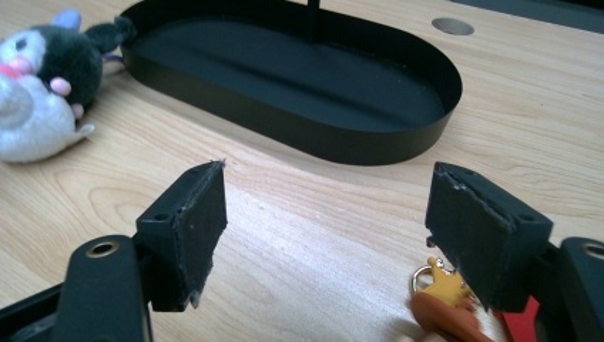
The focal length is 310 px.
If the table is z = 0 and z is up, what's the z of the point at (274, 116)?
2.1 cm

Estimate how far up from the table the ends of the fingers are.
6.1 cm

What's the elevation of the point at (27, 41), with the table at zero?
5.4 cm

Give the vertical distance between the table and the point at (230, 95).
2.5 cm

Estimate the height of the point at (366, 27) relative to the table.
2.9 cm

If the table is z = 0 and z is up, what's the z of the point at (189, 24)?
0.0 cm

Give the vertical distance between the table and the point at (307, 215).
0.0 cm

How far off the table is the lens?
14.8 cm

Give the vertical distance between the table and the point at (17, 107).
4.2 cm

